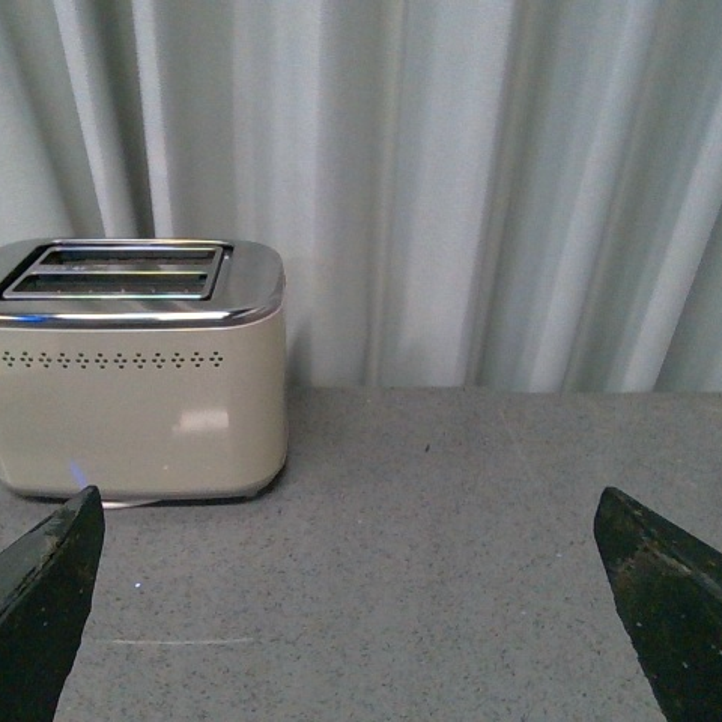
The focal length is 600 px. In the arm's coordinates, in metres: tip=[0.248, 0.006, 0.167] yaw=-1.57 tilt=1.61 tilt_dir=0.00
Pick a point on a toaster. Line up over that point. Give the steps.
Toaster: at (122, 367)
Going straight down, the gripper lands: below the image
Gap right in the image: about -0.130 m
Gap up in the image: about 0.296 m
Image right, in the arm's axes = (cos(yaw), sin(yaw)) = (cos(-1.57), sin(-1.57)) = (0.001, -1.000)
Image up, in the arm's axes = (-sin(yaw), cos(yaw)) = (1.000, 0.001)
Move = gap right * image right + gap up * image up = -0.130 * (0.001, -1.000) + 0.296 * (1.000, 0.001) = (0.296, 0.130) m
New position = tip + move = (0.248, 0.006) + (0.296, 0.130) = (0.544, 0.136) m
Length of the move = sqrt(0.296^2 + 0.130^2) = 0.323 m
Lined up to begin with (within 0.02 m)? 0.323 >= 0.02, so no
